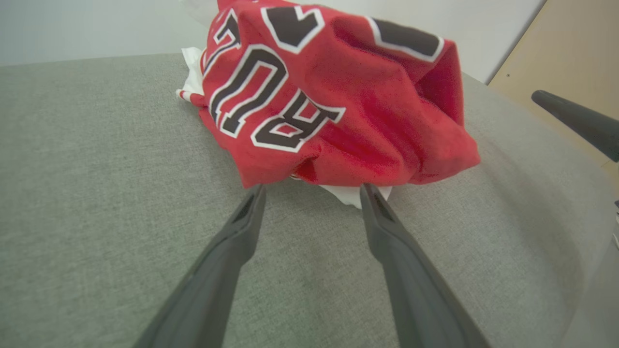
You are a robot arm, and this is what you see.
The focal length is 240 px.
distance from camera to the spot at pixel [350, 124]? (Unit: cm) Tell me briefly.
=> Looks like 11.7 cm.
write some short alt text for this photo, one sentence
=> a gripper's open fingers reach toward a crumpled red cloth with black and white lettering on a grey surface.
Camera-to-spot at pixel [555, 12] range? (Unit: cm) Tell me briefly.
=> Approximately 81.9 cm.
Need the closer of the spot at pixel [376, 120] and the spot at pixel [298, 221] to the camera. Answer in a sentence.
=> The spot at pixel [376, 120] is closer.
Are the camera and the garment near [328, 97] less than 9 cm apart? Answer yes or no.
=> no
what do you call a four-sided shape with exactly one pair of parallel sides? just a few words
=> a trapezoid (or trapezium)
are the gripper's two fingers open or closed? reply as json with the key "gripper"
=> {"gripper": "open"}
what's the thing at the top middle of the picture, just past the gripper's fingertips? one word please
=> cloth
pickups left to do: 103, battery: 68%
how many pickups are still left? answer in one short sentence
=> there are 103 pickups left.
